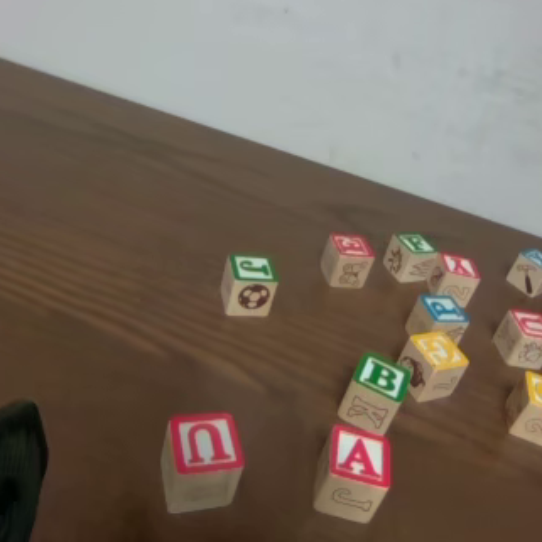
<question>To nest the wooden cube at pixel (203, 463) onto the yellow-faced cube at pixel (541, 409), which horizontal direction must the wooden cube at pixel (203, 463) move as the camera sees it: left or right?</question>
<answer>Right.</answer>
<question>Would a right-to-left scan of this photo reach the yellow-faced cube at pixel (541, 409) before the wooden cube at pixel (203, 463)?</question>
<answer>Yes.</answer>
